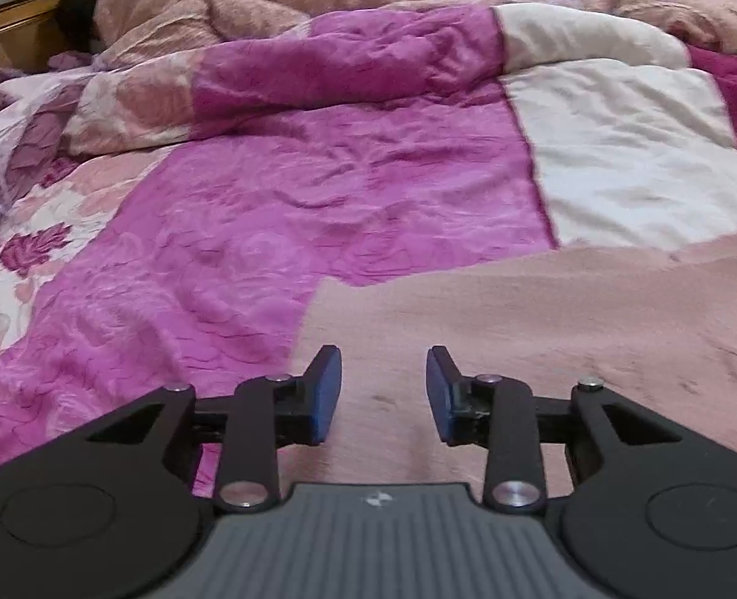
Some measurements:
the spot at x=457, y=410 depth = 11 centimeters
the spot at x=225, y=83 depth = 49 centimeters
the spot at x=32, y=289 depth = 33 centimeters
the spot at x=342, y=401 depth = 20 centimeters
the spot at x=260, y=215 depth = 35 centimeters
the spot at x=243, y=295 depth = 29 centimeters
